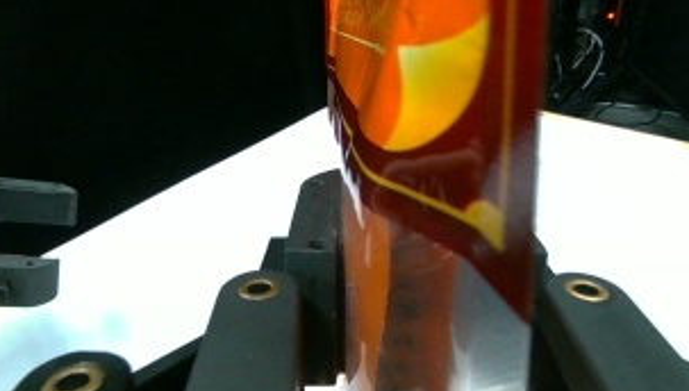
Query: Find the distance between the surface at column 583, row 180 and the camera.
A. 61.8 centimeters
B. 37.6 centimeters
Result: B
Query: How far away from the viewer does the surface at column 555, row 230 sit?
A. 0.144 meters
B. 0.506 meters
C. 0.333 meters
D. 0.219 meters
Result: C
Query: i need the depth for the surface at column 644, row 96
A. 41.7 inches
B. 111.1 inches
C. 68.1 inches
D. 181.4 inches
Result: C
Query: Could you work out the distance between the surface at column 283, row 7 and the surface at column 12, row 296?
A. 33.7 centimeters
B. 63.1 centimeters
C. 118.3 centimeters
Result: C
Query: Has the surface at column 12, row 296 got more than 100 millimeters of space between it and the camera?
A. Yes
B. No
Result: A
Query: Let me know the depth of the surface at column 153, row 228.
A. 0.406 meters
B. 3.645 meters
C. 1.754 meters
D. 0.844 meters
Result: A
